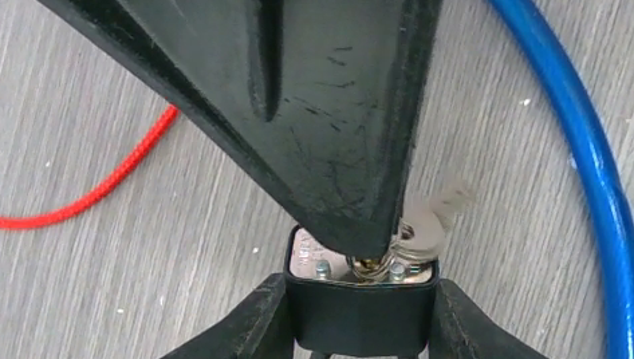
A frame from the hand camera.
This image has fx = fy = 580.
Identify whichever of the spot at pixel (610, 113) and the spot at pixel (267, 173) lies farther from the camera. spot at pixel (610, 113)
Any idea how far the spot at pixel (465, 74) is from the spot at pixel (358, 264), in centimetres? 11.6
The spot at pixel (625, 229) or the spot at pixel (531, 106): which one is nearer the camera? spot at pixel (625, 229)
What's the depth of the spot at pixel (358, 264) in this frame, in centimetres? 12.3
